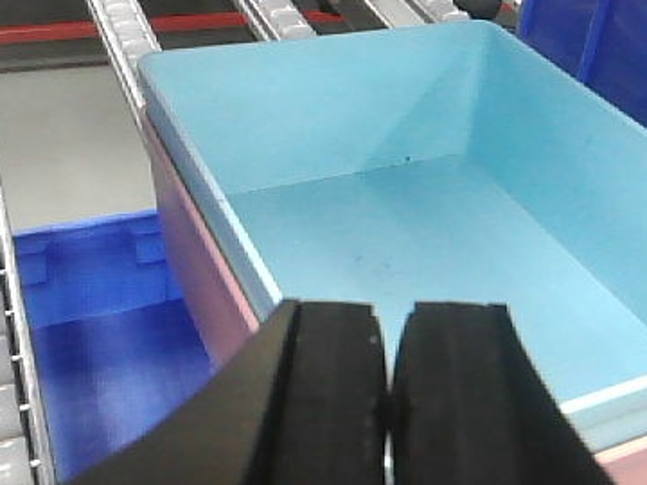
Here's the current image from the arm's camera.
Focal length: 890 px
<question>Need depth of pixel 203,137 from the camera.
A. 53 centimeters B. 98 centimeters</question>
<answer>A</answer>
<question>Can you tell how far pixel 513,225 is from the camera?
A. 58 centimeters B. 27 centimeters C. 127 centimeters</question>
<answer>A</answer>
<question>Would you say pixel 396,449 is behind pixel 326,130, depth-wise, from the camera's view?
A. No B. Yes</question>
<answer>A</answer>
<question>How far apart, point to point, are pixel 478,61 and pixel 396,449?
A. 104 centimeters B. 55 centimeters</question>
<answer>B</answer>
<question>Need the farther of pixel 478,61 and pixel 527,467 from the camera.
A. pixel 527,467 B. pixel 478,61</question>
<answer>B</answer>
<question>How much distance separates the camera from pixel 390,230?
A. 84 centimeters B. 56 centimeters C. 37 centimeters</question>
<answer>B</answer>
